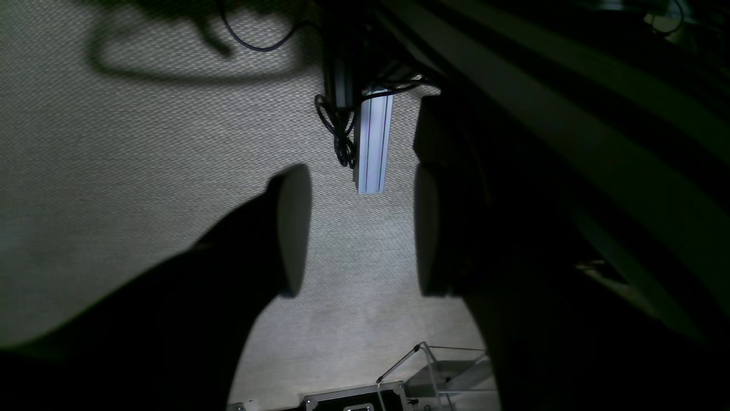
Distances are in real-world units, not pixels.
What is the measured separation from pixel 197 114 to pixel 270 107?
13.3 centimetres

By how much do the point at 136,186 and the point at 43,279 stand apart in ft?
1.483

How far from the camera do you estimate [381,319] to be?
123.0 cm

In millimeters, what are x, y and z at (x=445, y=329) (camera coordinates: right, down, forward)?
(341, 548, 1400)

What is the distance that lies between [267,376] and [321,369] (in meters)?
0.253

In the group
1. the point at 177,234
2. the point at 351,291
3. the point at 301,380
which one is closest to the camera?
the point at 177,234

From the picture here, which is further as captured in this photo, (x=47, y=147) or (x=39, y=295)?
(x=39, y=295)

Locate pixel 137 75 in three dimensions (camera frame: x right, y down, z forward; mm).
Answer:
(-384, -220, 505)

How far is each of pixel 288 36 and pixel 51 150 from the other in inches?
19.58

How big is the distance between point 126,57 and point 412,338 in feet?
4.477

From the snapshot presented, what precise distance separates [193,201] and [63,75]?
0.999 ft

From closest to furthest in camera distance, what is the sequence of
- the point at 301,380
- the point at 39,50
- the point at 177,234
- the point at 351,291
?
the point at 39,50
the point at 177,234
the point at 351,291
the point at 301,380

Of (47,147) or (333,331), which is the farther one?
(333,331)

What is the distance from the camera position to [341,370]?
5.038 ft

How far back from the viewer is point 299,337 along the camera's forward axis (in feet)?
4.026

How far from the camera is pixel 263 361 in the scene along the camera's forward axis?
132.7 cm

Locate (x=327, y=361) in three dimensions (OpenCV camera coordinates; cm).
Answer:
(-19.8, 71.0, 143.3)

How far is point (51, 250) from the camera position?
730 millimetres

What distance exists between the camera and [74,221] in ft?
2.239

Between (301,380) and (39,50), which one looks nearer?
(39,50)

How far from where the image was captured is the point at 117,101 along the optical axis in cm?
52.8

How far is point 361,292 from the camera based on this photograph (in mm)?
1068

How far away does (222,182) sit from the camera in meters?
0.676
